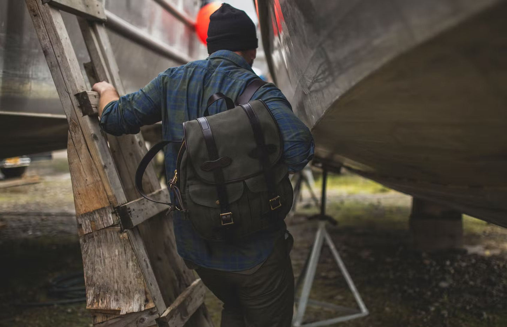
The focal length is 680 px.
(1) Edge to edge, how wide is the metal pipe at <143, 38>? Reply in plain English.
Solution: The estimated width of the metal pipe at <143, 38> is 7 cm.
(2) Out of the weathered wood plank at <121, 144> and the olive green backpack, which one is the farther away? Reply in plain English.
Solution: For the weathered wood plank at <121, 144> versus the olive green backpack, the deeper object is the weathered wood plank.
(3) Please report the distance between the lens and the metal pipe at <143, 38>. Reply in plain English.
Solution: The depth of the metal pipe at <143, 38> is 386 cm.
